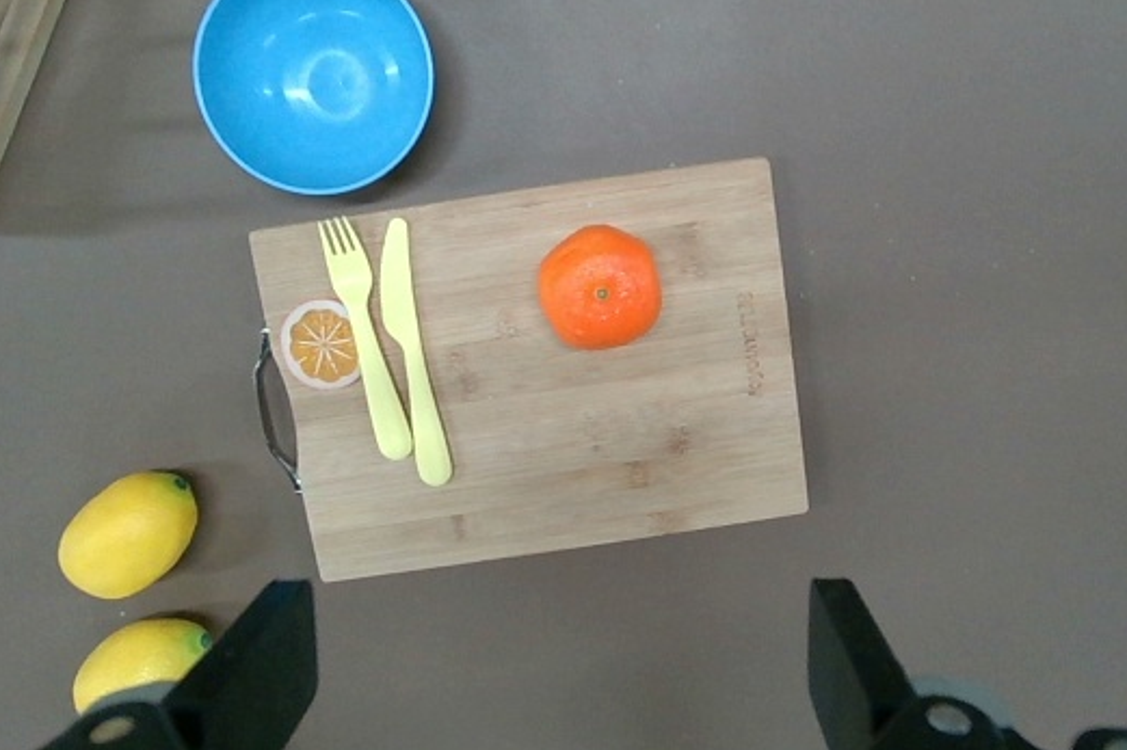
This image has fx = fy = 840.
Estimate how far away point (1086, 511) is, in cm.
57.6
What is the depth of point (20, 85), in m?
0.51
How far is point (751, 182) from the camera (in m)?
0.53
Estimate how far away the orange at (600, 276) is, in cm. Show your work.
Actual span ≈ 7.1 cm
Opposite edges: (600, 225), (600, 349)
Span in the image = 349 − 225 = 124 px
Depth = focal length × actual span ÷ span in the image = 840 × 7.1 ÷ 124 = 48.1 cm
